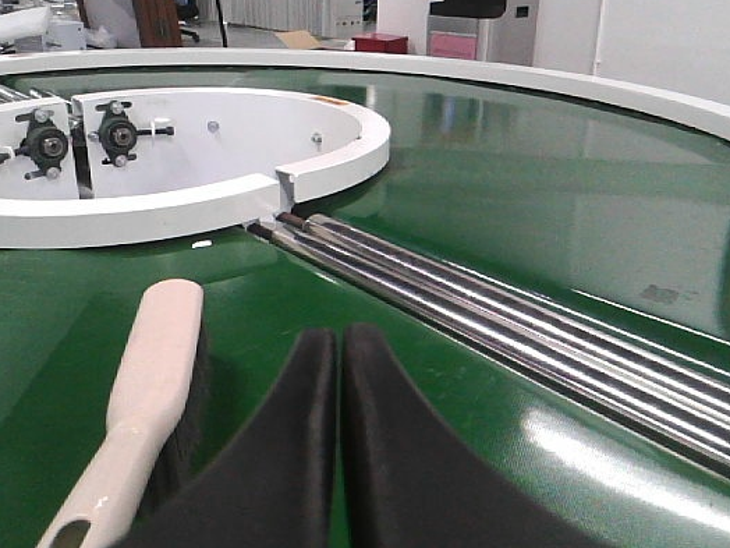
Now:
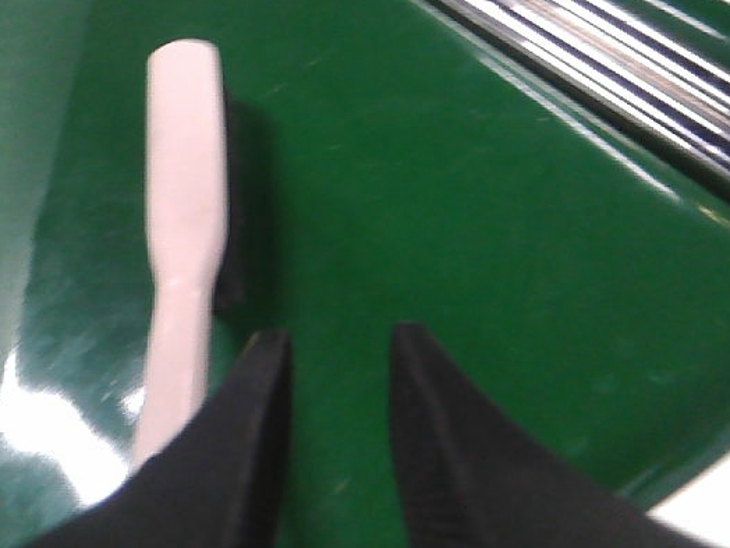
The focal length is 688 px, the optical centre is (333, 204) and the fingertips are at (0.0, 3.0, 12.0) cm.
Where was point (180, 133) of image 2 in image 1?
[160, 332]
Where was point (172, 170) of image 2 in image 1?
[144, 355]
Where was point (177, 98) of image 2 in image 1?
[163, 312]
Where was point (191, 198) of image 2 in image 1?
[158, 372]
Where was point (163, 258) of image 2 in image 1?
[119, 410]
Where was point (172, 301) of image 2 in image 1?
[119, 436]
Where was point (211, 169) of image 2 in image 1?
[181, 356]
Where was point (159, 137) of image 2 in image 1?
[140, 335]
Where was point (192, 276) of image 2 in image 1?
[145, 421]
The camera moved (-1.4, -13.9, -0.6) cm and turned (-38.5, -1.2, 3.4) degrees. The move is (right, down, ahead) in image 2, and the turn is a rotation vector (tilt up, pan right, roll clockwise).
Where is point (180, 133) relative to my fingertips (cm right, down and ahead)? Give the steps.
In image 1: (160, 332)
Lens distortion: small
With the camera's turn undone = (160, 332) rotated by (38.5, 1.2, -3.4) degrees = (152, -149)
Shift in y = -149 - 133 = -282 px
Pixels from centre = -149 - 204 = -353 px
Depth = (focal length * move down - pixels from centre * move ahead) / shift = (688 * (-13.9) - (-353) * (-0.6)) / (-282) = (-9563.2 - 211.8) / (-282) = -9775 / (-282) = 34.7 cm
Right of the camera = (x - centre x) * depth / focal length = (180 - 333) * 34.7 / 688 = -7.7 cm
Down from the camera = (y - centre y) * depth / focal length = (133 - 204) * 34.7 / 688 = -3.6 cm
Offset = (right, down, depth) - fingertips = (-7.7, -3.6, 34.7) - (0.0, 3.0, 12.0) = (-7.7, -6.6, 22.7) cm
If I closed now, would that point be between the fingertips? no
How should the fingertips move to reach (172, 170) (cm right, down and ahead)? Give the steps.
In image 1: (144, 355)
Lens distortion: small
With the camera's turn undone = (144, 355) rotated by (38.5, 1.2, -3.4) degrees = (140, -120)
Shift in y = -120 - 170 = -290 px
Pixels from centre = -120 - 204 = -324 px
Depth = (focal length * move down - pixels from centre * move ahead) / shift = (688 * (-13.9) - (-324) * (-0.6)) / (-290) = (-9563.2 - 194.4) / (-290) = -9757.6 / (-290) = 33.6 cm
Right of the camera = (x - centre x) * depth / focal length = (172 - 333) * 33.6 / 688 = -7.9 cm
Down from the camera = (y - centre y) * depth / focal length = (170 - 204) * 33.6 / 688 = -1.7 cm
Offset = (right, down, depth) - fingertips = (-7.9, -1.7, 33.6) - (0.0, 3.0, 12.0) = (-7.9, -4.7, 21.6) cm
If I closed now, would that point be between the fingertips? no
